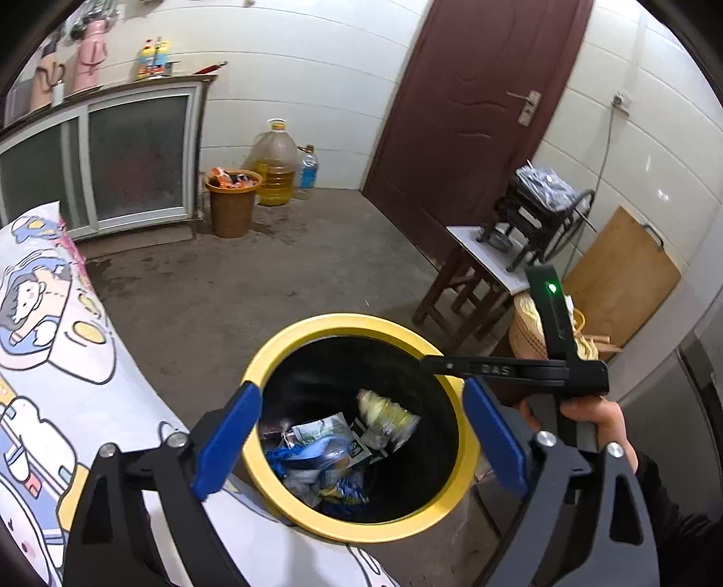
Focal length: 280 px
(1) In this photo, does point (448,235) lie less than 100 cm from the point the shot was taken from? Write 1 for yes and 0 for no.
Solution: 0
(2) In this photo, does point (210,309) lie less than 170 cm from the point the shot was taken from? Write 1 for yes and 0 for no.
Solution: 1
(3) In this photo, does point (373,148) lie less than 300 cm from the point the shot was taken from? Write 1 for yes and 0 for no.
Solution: 1
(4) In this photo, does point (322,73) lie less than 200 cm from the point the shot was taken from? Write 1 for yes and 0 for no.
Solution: 1
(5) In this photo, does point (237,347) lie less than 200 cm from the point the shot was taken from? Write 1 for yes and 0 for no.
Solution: 1
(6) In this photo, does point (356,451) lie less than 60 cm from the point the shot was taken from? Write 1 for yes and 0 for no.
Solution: 1
